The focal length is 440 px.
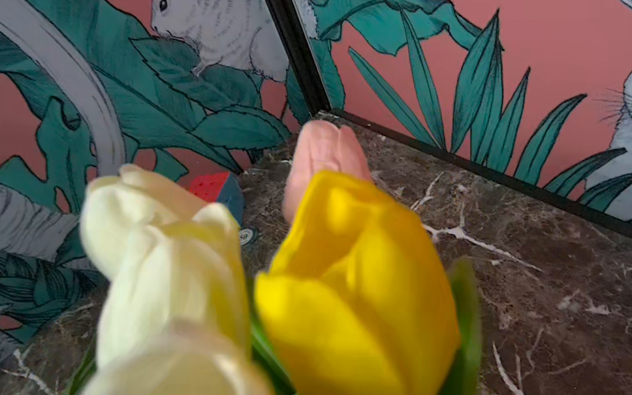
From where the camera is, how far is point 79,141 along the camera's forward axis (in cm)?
61.7

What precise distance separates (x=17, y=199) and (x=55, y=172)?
49 millimetres

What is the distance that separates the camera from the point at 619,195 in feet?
1.380

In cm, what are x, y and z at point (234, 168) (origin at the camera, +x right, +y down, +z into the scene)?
(-12.7, -4.4, 76.4)

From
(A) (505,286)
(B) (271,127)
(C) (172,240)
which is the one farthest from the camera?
(B) (271,127)

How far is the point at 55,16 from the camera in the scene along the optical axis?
55.7 centimetres

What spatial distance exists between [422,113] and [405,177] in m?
0.099

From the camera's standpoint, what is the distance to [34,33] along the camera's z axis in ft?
1.814

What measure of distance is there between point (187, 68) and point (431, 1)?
0.361 m

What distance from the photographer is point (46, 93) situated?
579mm

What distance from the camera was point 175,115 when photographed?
676mm

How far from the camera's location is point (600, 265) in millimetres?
385

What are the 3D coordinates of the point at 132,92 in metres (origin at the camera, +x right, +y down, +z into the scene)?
(-0.234, -0.130, 0.632)

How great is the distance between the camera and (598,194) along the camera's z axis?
44.1 centimetres

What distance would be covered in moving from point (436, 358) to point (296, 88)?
0.732m

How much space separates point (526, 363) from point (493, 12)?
316 millimetres

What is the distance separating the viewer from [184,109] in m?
0.681

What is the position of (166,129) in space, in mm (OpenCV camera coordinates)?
(-206, -91, 675)

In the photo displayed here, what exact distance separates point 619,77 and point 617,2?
64 mm

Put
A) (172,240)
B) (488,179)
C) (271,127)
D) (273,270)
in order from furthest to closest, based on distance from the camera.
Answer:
(271,127)
(488,179)
(172,240)
(273,270)

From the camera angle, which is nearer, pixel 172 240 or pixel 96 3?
pixel 172 240

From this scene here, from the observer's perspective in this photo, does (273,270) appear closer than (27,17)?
Yes

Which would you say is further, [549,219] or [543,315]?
[549,219]
